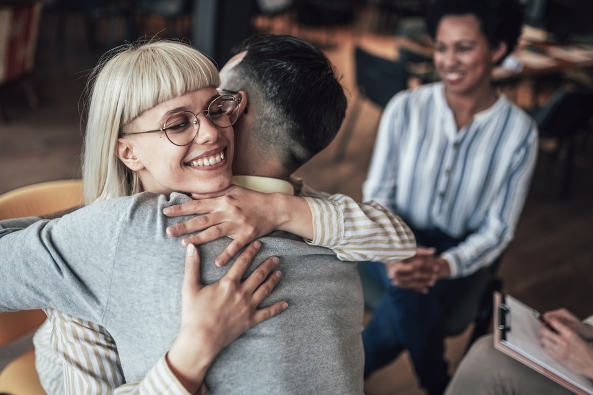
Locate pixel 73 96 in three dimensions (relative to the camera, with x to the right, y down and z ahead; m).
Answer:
(-1.97, -0.90, 4.74)

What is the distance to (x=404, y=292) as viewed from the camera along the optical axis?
1.79 metres

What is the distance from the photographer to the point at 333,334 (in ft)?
3.38

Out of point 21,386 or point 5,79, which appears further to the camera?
point 5,79

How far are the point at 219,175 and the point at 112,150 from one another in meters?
0.22

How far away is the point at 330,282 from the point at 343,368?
0.17 m

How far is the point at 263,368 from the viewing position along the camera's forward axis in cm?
94

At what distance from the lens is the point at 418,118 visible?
2.13 metres

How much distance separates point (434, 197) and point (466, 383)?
840mm

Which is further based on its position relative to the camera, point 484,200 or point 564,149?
point 564,149

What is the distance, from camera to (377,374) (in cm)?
232

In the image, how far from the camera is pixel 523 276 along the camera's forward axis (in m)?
3.14

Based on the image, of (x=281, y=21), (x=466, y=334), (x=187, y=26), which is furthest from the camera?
(x=281, y=21)

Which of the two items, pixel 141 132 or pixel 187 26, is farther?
pixel 187 26

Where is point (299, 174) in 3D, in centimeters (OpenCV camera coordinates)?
(2, -17, 390)

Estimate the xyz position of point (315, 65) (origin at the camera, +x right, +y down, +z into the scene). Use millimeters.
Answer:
(42, -297, 1207)

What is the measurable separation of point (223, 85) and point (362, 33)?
7.72m

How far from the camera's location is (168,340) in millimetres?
933

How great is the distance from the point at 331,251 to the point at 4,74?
12.6 ft

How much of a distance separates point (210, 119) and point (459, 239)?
1391 mm

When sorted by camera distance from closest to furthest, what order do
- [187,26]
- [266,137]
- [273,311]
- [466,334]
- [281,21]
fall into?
[273,311] → [266,137] → [466,334] → [187,26] → [281,21]

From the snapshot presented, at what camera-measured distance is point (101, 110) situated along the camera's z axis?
1.06m

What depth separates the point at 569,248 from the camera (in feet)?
11.5
